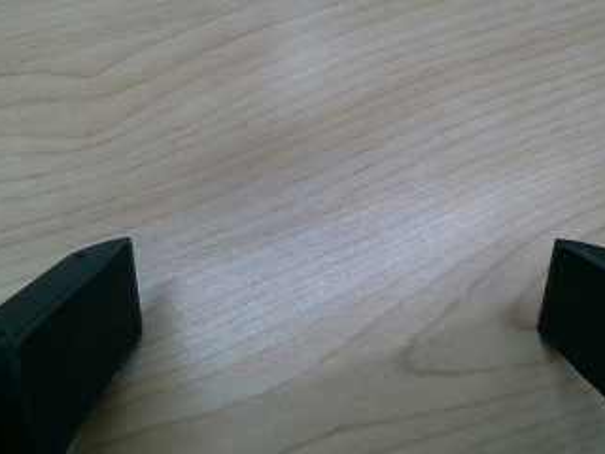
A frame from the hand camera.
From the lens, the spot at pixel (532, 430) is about 3.4 in away.
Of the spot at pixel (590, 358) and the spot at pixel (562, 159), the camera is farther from the spot at pixel (562, 159).
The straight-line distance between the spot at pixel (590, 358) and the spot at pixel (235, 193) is 3.4 in.
